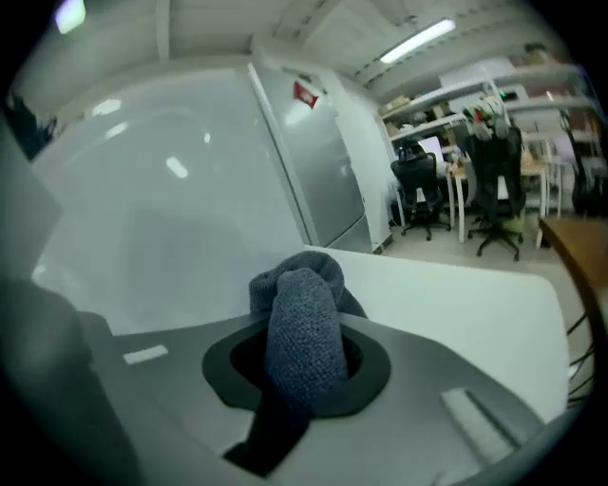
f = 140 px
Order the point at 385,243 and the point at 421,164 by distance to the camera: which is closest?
point at 421,164

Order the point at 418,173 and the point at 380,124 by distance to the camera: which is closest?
point at 418,173

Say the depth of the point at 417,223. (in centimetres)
161

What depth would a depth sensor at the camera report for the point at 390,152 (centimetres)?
170

